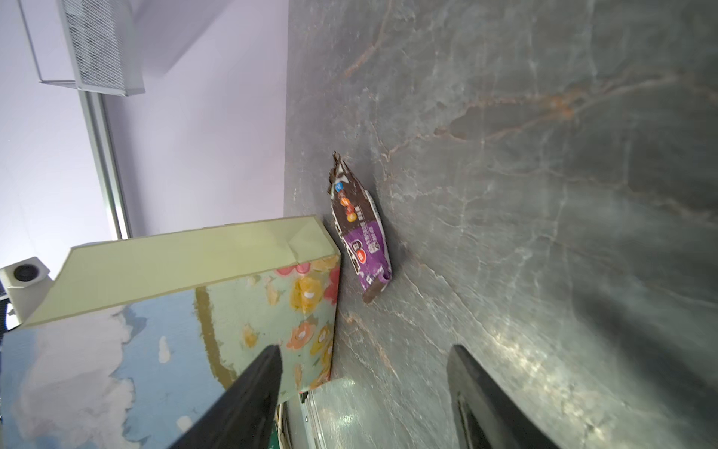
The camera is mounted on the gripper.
depth from camera for point (593,374)
I need it in cm.

9.0 cm

Is point (538,101) or point (72,336) the nearer one?

point (538,101)

I wonder if point (175,110) is further away from the camera than point (645,320).

yep

In this picture, how far from the camera is point (217,383)? I need it in cm.

25.1 cm

What's the camera's distance to point (221,198)? I need it in cm.

69.3 cm

